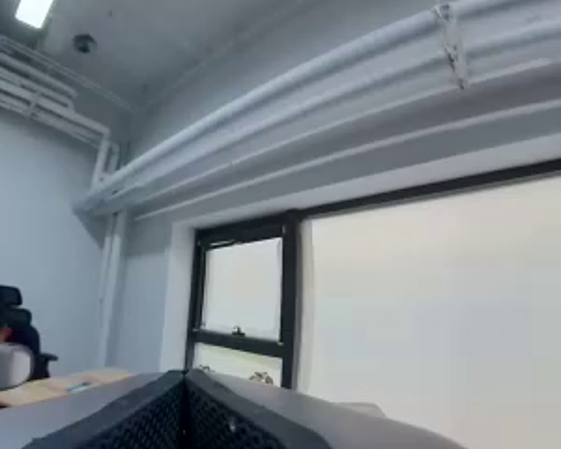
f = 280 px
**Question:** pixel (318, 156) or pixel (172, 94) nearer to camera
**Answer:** pixel (318, 156)

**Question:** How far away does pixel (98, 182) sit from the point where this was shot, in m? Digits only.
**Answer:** 2.18

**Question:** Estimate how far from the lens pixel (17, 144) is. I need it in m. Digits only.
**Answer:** 1.82

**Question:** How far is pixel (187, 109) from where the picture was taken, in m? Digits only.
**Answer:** 2.22

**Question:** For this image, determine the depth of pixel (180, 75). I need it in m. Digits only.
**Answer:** 2.41

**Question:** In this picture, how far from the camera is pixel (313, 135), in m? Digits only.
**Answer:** 1.52

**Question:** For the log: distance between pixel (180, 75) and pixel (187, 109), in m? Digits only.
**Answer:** 0.51

